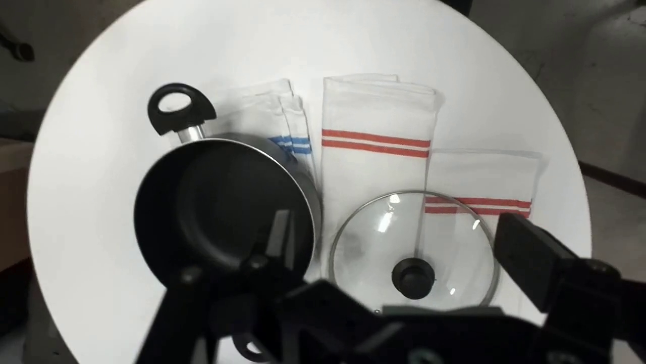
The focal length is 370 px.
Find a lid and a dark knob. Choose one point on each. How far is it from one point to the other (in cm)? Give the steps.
Lid: pixel (411, 253), depth ≈ 56.3 cm
Dark knob: pixel (414, 273), depth ≈ 51.6 cm
Difference across the image ≈ 2.1 cm
Depth difference = 56.3 - 51.6 = 4.7 cm
Total distance = √(difference across the image² + depth difference²) = √(2.1² + 4.7²) = 5.1 cm
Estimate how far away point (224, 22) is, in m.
0.517
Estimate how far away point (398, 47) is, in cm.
49.2
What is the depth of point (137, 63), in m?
0.550
